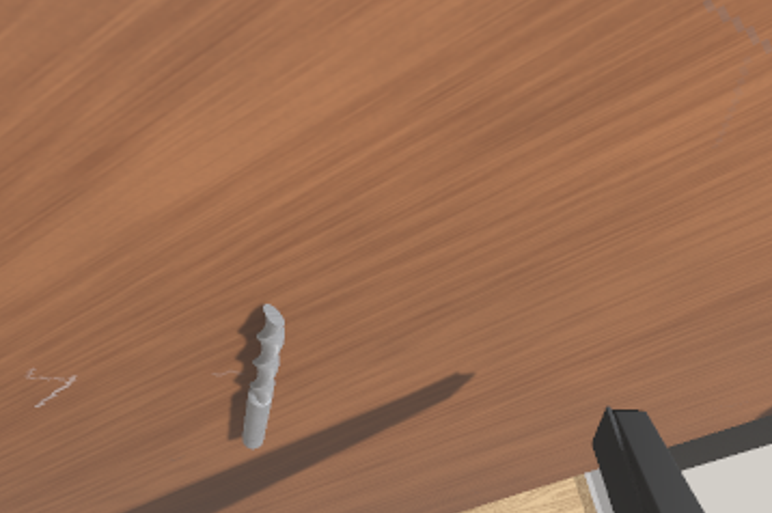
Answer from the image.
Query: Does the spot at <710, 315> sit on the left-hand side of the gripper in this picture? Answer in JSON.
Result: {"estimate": false}
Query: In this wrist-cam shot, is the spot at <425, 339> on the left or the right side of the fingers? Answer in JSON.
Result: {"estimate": "right"}
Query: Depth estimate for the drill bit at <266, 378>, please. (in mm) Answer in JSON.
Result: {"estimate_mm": 140}
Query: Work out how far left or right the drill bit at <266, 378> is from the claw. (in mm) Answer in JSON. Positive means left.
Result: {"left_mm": -2}
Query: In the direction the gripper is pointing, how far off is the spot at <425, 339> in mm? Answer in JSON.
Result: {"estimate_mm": 14}
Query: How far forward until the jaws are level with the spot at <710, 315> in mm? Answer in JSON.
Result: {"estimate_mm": 26}
